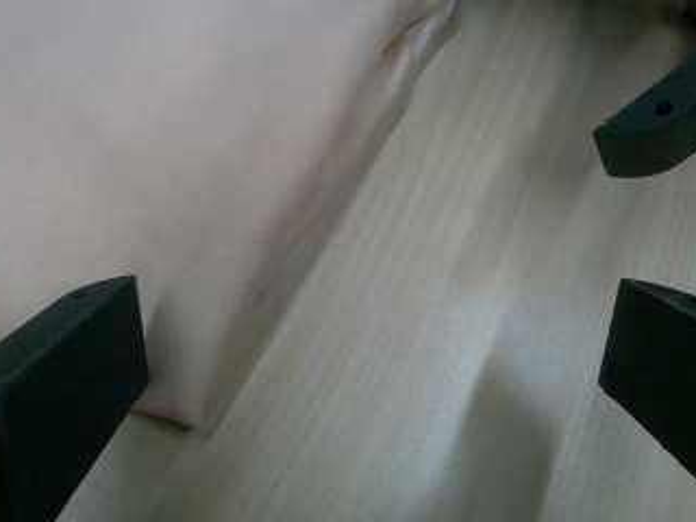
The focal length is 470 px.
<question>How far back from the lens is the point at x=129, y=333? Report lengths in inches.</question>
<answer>Approximately 3 inches.</answer>
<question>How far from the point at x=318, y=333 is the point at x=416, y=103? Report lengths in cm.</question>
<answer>8 centimetres</answer>
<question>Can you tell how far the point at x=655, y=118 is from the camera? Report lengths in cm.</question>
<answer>Roughly 9 centimetres from the viewpoint.</answer>
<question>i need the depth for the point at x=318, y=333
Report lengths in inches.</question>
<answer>I'd estimate 4 inches.</answer>
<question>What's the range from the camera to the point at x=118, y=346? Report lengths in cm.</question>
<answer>It's roughly 7 centimetres from the lens.</answer>
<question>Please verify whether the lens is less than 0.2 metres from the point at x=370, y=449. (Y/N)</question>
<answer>Y</answer>
